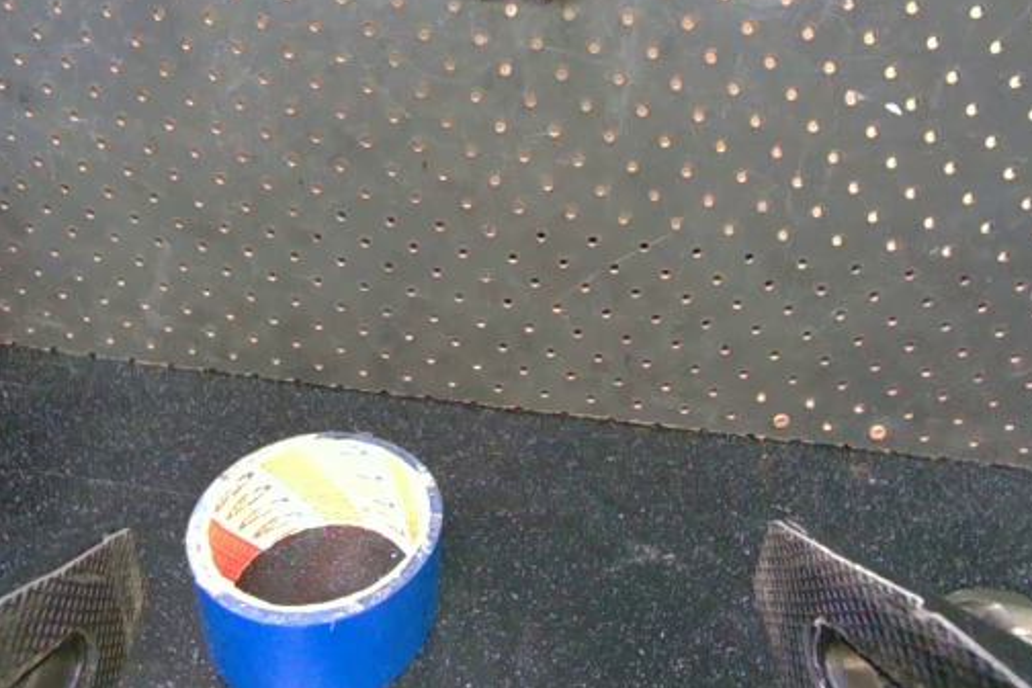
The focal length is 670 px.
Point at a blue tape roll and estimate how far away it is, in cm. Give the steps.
Position in the image: (338, 643)
Edge pixels: (191, 563), (439, 563)
Apparent span = 439 − 191 = 248 px
Real span ≈ 8.4 cm
Distance = focal length × real span / apparent span = 670 × 8.4 / 248 = 22.7 cm
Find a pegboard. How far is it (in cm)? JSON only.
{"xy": [693, 197], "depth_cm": 31.7}
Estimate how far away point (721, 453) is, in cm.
35.8
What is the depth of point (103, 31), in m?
0.33
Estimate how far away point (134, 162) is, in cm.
35.2
